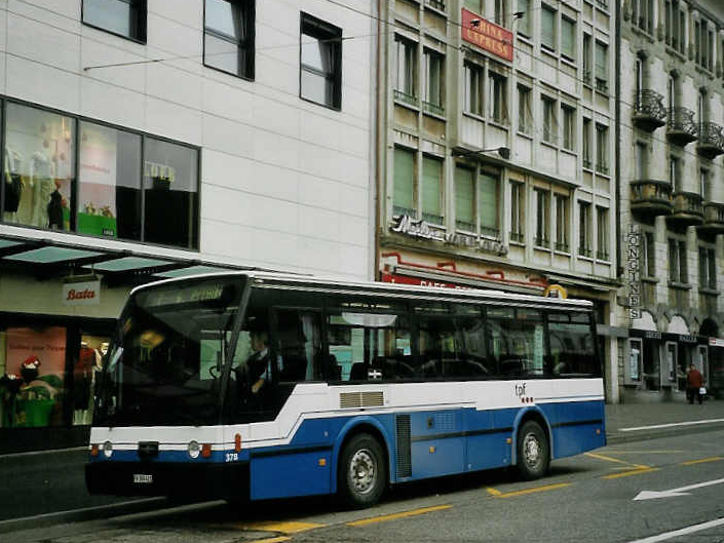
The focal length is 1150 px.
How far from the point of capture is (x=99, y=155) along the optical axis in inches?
832

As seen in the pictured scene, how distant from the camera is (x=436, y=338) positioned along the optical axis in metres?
14.8

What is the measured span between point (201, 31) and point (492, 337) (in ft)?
35.7

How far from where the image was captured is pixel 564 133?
127 feet

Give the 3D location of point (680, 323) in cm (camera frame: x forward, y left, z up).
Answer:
(4557, -1257, -207)

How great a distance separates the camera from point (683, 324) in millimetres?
45819

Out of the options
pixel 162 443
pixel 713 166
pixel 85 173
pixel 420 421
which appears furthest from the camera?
pixel 713 166

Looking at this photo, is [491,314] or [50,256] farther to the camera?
[50,256]

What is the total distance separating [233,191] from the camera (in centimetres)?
2399

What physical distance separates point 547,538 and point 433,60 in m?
23.3

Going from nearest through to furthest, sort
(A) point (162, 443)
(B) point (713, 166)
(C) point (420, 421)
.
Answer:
(A) point (162, 443)
(C) point (420, 421)
(B) point (713, 166)

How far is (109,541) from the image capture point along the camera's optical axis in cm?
1109

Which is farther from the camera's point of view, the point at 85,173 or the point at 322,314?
the point at 85,173

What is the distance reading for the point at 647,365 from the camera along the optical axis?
43545mm

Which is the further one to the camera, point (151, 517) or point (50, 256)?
point (50, 256)

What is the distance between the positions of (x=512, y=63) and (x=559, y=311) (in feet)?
63.2

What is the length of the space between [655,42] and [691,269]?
922cm

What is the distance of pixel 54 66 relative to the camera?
66.1 feet

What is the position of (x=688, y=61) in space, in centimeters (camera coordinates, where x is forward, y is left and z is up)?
(4696, -1326, 855)

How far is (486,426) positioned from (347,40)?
14.9m

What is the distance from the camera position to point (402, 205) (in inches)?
1189

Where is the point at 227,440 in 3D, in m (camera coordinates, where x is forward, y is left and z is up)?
(11.69, 1.37, -1.72)

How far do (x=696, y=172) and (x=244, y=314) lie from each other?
38.6 meters
